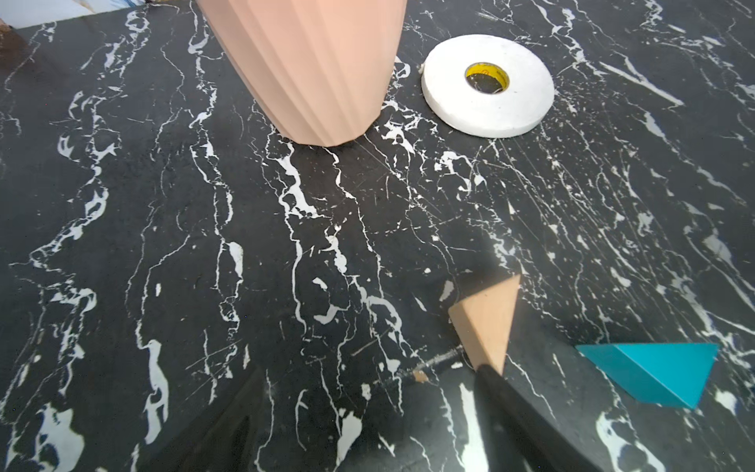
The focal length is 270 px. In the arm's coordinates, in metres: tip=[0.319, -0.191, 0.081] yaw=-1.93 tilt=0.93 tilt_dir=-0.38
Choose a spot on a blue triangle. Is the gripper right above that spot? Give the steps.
Blue triangle: pixel (662, 372)
Spot straight below the gripper: (366, 375)
Error right in the image ≈ 0.141 m
Error up in the image ≈ 0.001 m
Image right, in the arm's axes = (cos(yaw), sin(yaw)) = (cos(-1.93), sin(-1.93)) = (-0.352, -0.936)
Image up, in the arm's axes = (-sin(yaw), cos(yaw)) = (0.936, -0.352)
Move = error right × image right + error up × image up = 0.141 × (-0.352, -0.936) + 0.001 × (0.936, -0.352) = (-0.049, -0.132) m
Target = tip + move = (0.319, -0.191) + (-0.049, -0.132) = (0.270, -0.323) m
Length of the move = √((-0.049)² + (-0.132)²) = 0.141 m
Lined up (within 0.02 m)? 0.141 ≥ 0.02, so no
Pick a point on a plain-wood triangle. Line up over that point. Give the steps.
Plain-wood triangle: pixel (483, 313)
Spot straight below the gripper: (366, 375)
Error right in the image ≈ 0.063 m
Error up in the image ≈ 0.028 m
Image right, in the arm's axes = (cos(yaw), sin(yaw)) = (cos(-1.93), sin(-1.93)) = (-0.352, -0.936)
Image up, in the arm's axes = (-sin(yaw), cos(yaw)) = (0.936, -0.352)
Move = error right × image right + error up × image up = 0.063 × (-0.352, -0.936) + 0.028 × (0.936, -0.352) = (0.004, -0.069) m
Target = tip + move = (0.319, -0.191) + (0.004, -0.069) = (0.323, -0.260) m
Length of the move = √(0.004² + (-0.069)²) = 0.069 m
Lined up already (within 0.02 m)? 0.069 ≥ 0.02, so no
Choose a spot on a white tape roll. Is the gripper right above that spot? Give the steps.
White tape roll: pixel (504, 113)
Spot straight below the gripper: (366, 375)
Error right in the image ≈ 0.119 m
Error up in the image ≈ 0.188 m
Image right, in the arm's axes = (cos(yaw), sin(yaw)) = (cos(-1.93), sin(-1.93)) = (-0.352, -0.936)
Image up, in the arm's axes = (-sin(yaw), cos(yaw)) = (0.936, -0.352)
Move = error right × image right + error up × image up = 0.119 × (-0.352, -0.936) + 0.188 × (0.936, -0.352) = (0.134, -0.178) m
Target = tip + move = (0.319, -0.191) + (0.134, -0.178) = (0.453, -0.369) m
Length of the move = √(0.134² + (-0.178)²) = 0.223 m
Lined up (within 0.02 m)? 0.223 ≥ 0.02, so no
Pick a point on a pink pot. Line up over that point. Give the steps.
Pink pot: pixel (310, 51)
Spot straight below the gripper: (366, 375)
Error right in the image ≈ -0.032 m
Error up in the image ≈ 0.145 m
Image right, in the arm's axes = (cos(yaw), sin(yaw)) = (cos(-1.93), sin(-1.93)) = (-0.352, -0.936)
Image up, in the arm's axes = (-sin(yaw), cos(yaw)) = (0.936, -0.352)
Move = error right × image right + error up × image up = -0.032 × (-0.352, -0.936) + 0.145 × (0.936, -0.352) = (0.147, -0.021) m
Target = tip + move = (0.319, -0.191) + (0.147, -0.021) = (0.466, -0.212) m
Length of the move = √(0.147² + (-0.021)²) = 0.148 m
Lined up already (within 0.02 m)? 0.148 ≥ 0.02, so no
